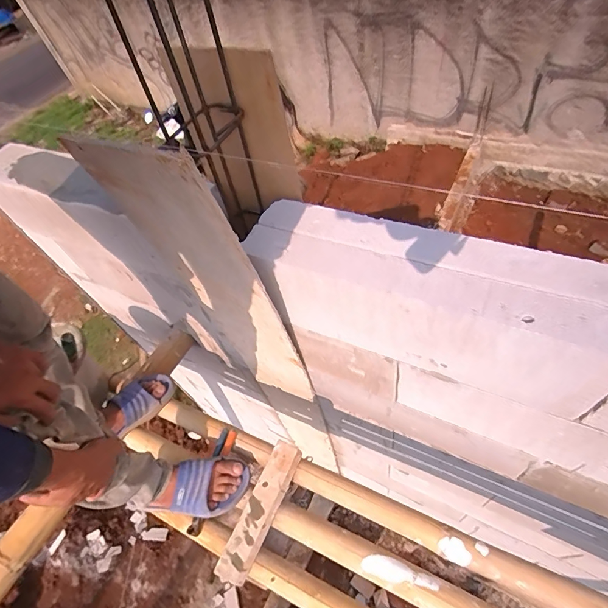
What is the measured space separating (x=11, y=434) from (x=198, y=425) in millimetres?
562

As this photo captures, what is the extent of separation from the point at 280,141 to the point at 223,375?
0.99 metres

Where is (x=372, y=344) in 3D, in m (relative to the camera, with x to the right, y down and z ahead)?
(0.127, 0.074, 0.701)

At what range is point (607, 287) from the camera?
0.49 metres

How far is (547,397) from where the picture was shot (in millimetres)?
578

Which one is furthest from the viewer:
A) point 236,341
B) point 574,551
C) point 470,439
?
point 574,551

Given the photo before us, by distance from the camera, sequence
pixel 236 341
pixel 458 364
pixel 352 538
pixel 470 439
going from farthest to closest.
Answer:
pixel 236 341, pixel 470 439, pixel 352 538, pixel 458 364

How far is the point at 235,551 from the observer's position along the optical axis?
0.74m

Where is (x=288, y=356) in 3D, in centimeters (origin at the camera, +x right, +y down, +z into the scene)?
(-3.7, 12.4, 88.8)

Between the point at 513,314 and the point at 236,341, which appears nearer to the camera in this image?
the point at 513,314

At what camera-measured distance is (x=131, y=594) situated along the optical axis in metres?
2.23

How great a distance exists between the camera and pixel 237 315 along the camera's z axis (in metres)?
0.81

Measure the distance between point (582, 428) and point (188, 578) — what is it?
2.45m

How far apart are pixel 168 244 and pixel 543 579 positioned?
86.2 centimetres

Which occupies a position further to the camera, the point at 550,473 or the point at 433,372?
the point at 550,473

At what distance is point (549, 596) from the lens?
63.0 cm

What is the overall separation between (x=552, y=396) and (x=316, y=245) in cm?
43.6

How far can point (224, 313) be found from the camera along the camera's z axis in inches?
32.87

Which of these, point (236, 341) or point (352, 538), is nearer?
point (352, 538)

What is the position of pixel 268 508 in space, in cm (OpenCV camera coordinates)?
(-7.3, 41.6, 77.4)

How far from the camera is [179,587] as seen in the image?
222.4 cm

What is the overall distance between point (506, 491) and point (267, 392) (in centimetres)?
73.8

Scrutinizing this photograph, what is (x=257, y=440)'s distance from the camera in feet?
2.97
